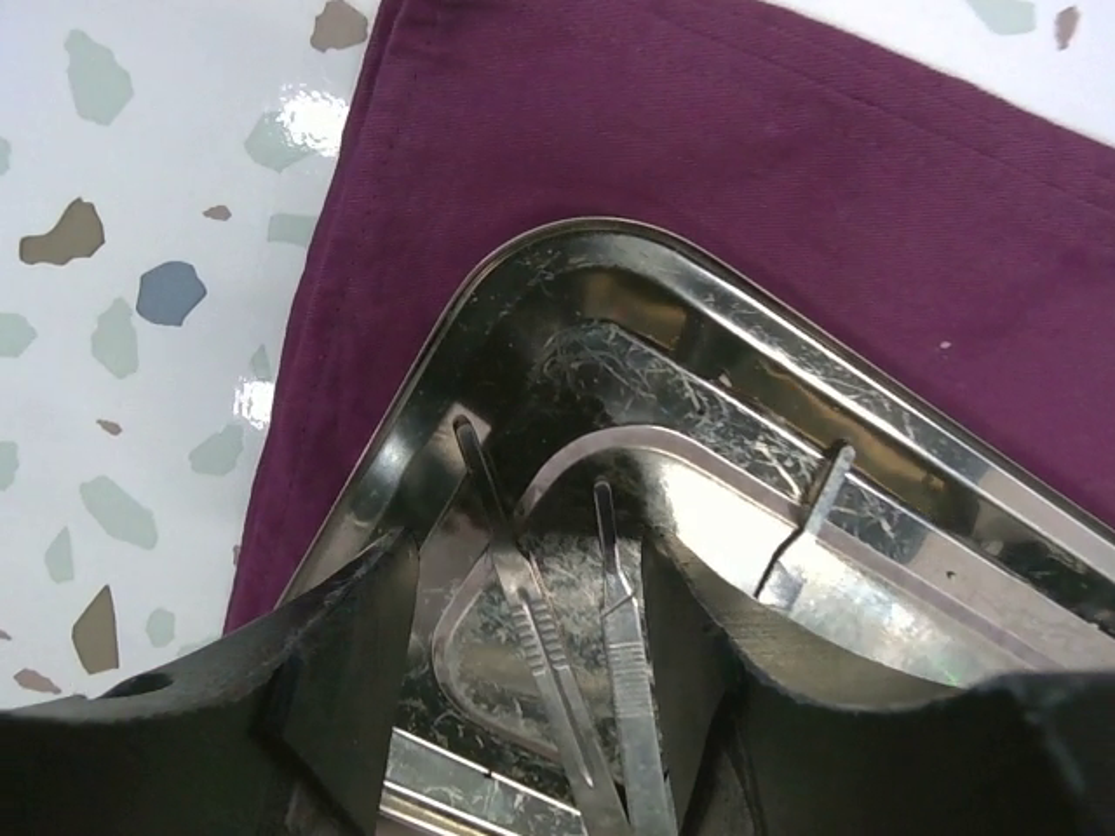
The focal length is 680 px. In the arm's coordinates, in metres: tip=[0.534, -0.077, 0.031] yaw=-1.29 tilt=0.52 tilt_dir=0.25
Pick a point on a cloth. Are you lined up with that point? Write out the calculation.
Cloth: pixel (927, 218)
Spot straight below the gripper: (532, 516)
Error right in the picture ≈ 0.081 m
Error up in the picture ≈ 0.067 m
Picture right, in the arm's axes = (cos(yaw), sin(yaw)) = (cos(-1.29), sin(-1.29)) = (0.277, -0.961)
Picture up, in the arm's axes = (-sin(yaw), cos(yaw)) = (0.961, 0.277)
Move = error right × picture right + error up × picture up = 0.081 × (0.277, -0.961) + 0.067 × (0.961, 0.277) = (0.087, -0.059) m
Goal = tip + move = (0.534, -0.077) + (0.087, -0.059) = (0.621, -0.136) m
Distance to move = √(0.087² + (-0.059)²) = 0.105 m
Lined up (within 0.02 m)? 0.105 ≥ 0.02, so no
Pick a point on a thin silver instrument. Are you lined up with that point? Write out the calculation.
Thin silver instrument: pixel (532, 610)
Spot straight below the gripper: (532, 516)
Error right in the picture ≈ 0.000 m
Error up in the picture ≈ -0.025 m
Picture right, in the arm's axes = (cos(yaw), sin(yaw)) = (cos(-1.29), sin(-1.29)) = (0.277, -0.961)
Picture up, in the arm's axes = (-sin(yaw), cos(yaw)) = (0.961, 0.277)
Move = error right × picture right + error up × picture up = 0.000 × (0.277, -0.961) + (-0.025) × (0.961, 0.277) = (-0.024, -0.007) m
Goal = tip + move = (0.534, -0.077) + (-0.024, -0.007) = (0.510, -0.084) m
Distance to move = √((-0.024)² + (-0.007)²) = 0.025 m
Lined up (within 0.02 m)? 0.025 ≥ 0.02, so no
